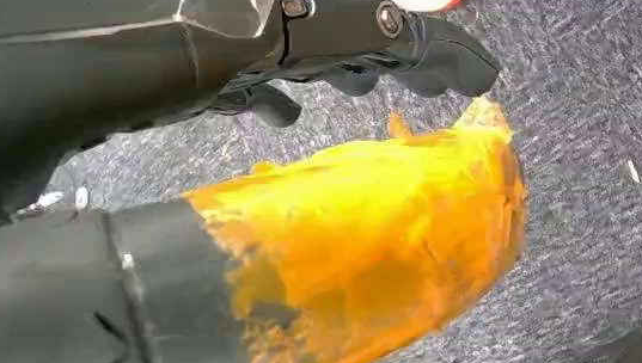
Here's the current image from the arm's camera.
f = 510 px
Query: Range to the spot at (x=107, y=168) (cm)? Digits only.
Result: 119.7
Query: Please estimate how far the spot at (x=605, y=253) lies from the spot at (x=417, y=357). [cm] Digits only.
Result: 26.9
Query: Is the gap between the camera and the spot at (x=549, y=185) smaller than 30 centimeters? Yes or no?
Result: no
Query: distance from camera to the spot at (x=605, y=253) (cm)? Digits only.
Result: 53.1
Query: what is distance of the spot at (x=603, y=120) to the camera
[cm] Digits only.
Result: 55.6
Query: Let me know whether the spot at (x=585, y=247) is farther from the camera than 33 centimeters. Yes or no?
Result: yes
